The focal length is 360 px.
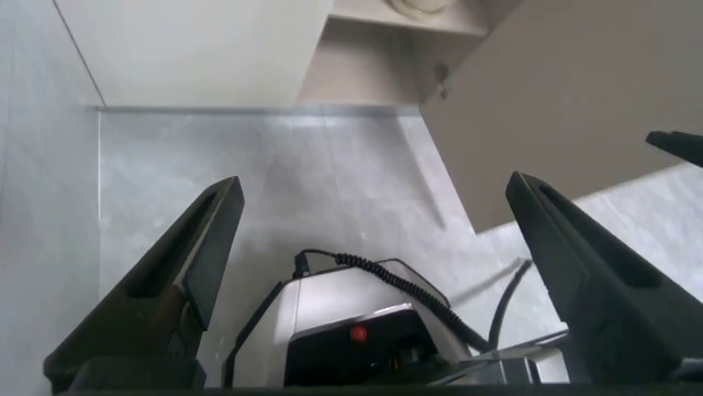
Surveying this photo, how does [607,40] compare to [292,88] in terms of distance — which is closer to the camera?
[607,40]

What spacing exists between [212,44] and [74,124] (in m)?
0.292

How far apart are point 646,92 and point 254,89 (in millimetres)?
677

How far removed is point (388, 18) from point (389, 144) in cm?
47.6

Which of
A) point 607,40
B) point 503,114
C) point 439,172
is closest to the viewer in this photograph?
point 607,40

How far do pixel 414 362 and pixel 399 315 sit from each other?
3.46 inches

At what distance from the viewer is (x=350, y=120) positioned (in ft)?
3.384

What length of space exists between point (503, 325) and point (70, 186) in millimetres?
1084

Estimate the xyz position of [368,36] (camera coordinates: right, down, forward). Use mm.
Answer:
(51, -447, 963)

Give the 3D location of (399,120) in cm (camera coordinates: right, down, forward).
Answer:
(15.2, -25.3, 109.7)

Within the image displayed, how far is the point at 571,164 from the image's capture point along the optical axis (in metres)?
0.653

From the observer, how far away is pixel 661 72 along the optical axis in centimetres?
50.7

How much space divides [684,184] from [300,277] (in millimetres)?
1883

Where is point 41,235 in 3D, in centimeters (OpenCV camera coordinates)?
(-43.2, 4.5, 50.0)

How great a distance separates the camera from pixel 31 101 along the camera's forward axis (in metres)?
0.488

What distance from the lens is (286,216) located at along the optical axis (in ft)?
2.911

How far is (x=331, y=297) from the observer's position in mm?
630

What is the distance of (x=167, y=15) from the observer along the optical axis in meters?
0.518

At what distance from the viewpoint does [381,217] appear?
98.5cm

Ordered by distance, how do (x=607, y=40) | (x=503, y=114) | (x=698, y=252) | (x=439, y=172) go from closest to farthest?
(x=607, y=40)
(x=503, y=114)
(x=439, y=172)
(x=698, y=252)

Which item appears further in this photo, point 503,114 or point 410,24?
point 503,114

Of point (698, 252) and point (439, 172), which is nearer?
point (439, 172)

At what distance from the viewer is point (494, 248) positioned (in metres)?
1.102
